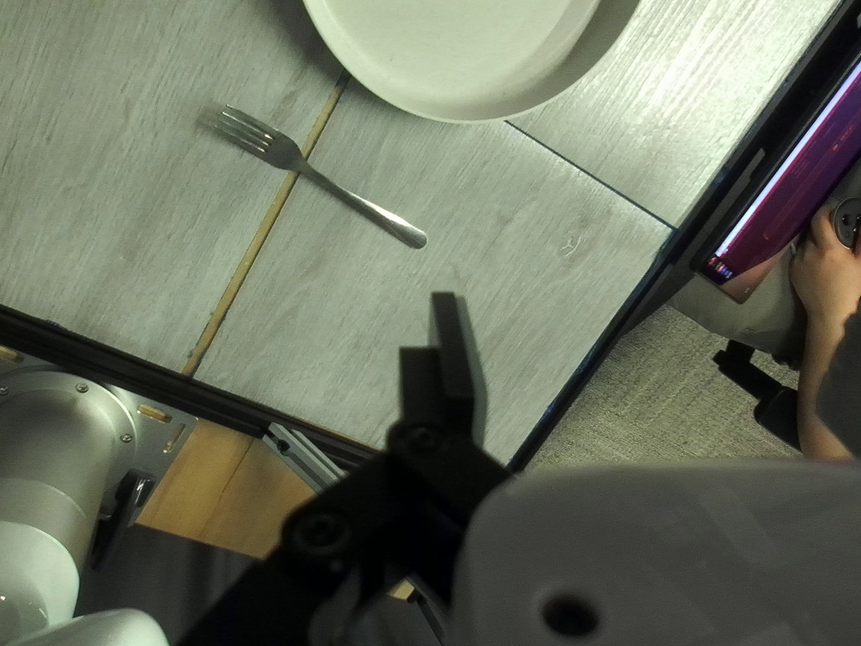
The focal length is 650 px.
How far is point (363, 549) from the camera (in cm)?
9.4
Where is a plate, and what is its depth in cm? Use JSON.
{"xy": [467, 61], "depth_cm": 45.9}
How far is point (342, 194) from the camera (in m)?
0.483
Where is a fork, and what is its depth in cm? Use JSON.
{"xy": [264, 142], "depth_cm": 45.8}
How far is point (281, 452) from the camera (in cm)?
52.7
